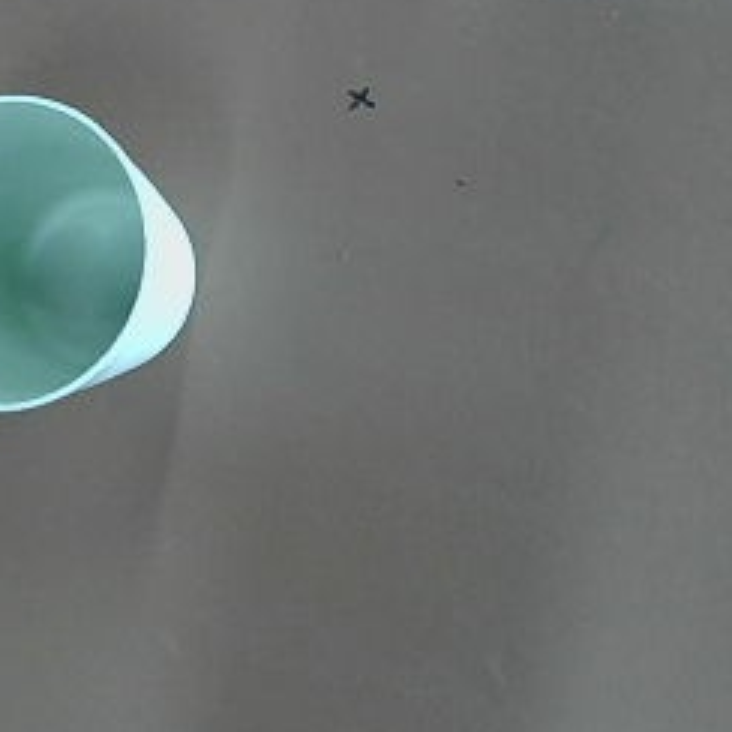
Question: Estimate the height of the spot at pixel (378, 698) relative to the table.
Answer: 0.0 inches

